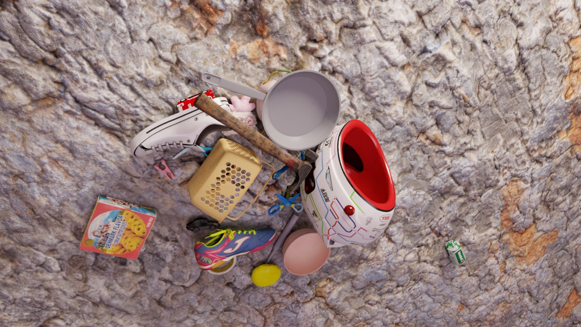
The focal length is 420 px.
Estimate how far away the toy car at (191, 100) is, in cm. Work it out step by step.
Edge pixels: (177, 107), (213, 93)
Real size ≈ 9.2 cm
Apparent size = √((213 - 177)² + (107 - 93)²) = 39 px
Distance = focal length × real size / apparent size = 420 × 9.2 / 39 = 99.1 cm
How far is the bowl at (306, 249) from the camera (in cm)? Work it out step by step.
Edge pixels: (282, 251), (330, 251)
Real size ≈ 14.6 cm
Apparent size = 330 - 282 = 48 px
Distance = focal length × real size / apparent size = 420 × 14.6 / 48 = 127.8 cm
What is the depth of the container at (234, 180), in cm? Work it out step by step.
Edge pixels: (251, 148), (205, 213)
Real size ≈ 20.1 cm
Apparent size = √((251 - 205)² + (213 - 148)²) = 80 px
Distance = focal length × real size / apparent size = 420 × 20.1 / 80 = 105.5 cm
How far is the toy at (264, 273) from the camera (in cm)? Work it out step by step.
Edge pixels: (251, 275), (280, 275)
Real size ≈ 9.1 cm
Apparent size = 280 - 251 = 29 px
Distance = focal length × real size / apparent size = 420 × 9.1 / 29 = 131.8 cm
